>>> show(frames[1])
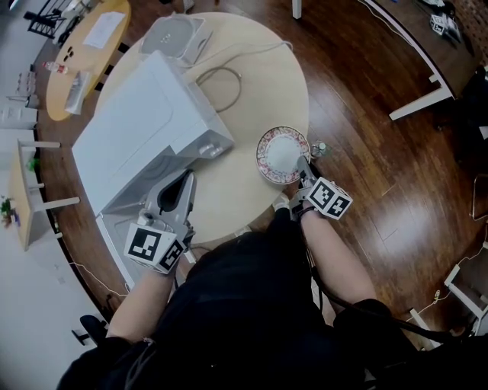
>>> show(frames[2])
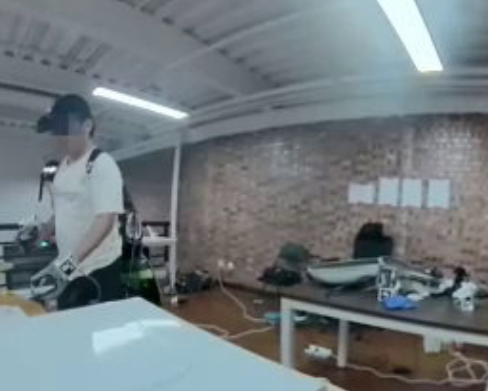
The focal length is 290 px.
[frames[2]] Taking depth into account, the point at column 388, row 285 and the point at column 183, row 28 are 3.09 metres apart.
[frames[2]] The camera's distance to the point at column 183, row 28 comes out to 3.01 metres.
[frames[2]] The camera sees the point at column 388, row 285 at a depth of 1.20 metres.
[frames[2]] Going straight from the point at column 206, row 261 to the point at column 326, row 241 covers 2.16 metres.
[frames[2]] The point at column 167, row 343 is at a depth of 0.24 metres.
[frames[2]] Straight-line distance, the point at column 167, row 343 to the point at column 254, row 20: 3.09 metres.
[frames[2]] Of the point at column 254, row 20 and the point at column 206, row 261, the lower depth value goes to the point at column 254, row 20.
